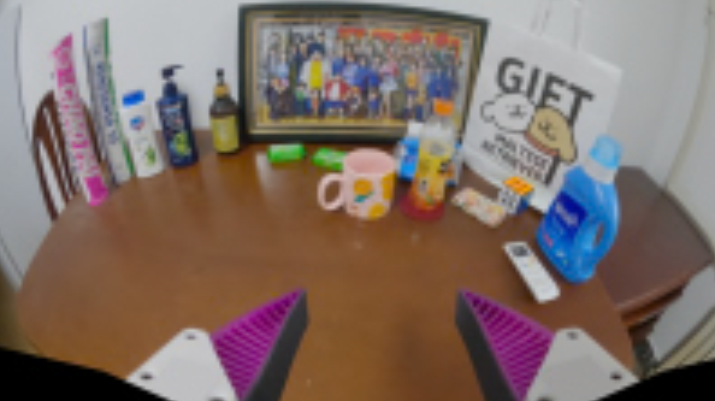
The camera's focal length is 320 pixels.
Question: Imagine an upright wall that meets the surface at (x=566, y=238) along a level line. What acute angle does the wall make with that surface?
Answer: 2 degrees.

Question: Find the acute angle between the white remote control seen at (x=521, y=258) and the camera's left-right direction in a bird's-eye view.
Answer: 84 degrees.

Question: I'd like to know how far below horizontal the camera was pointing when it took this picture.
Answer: 38 degrees.

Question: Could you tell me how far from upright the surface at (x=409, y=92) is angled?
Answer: 11 degrees.

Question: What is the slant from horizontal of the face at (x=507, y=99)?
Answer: 86 degrees.

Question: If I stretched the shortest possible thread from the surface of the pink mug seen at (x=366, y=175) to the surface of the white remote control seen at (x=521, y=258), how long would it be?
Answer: 0.22 m.

